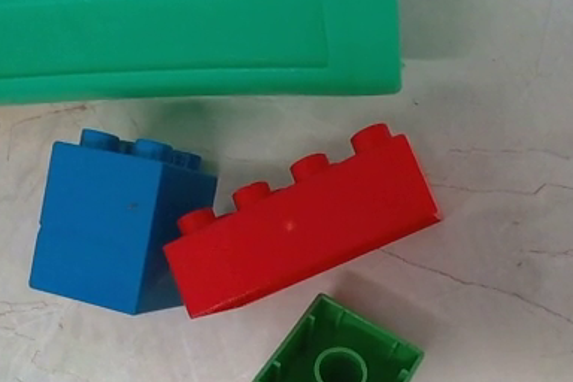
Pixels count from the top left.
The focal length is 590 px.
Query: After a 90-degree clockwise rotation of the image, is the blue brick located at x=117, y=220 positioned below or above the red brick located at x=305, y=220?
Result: above
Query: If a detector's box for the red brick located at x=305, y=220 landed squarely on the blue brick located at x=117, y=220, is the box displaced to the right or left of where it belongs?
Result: left
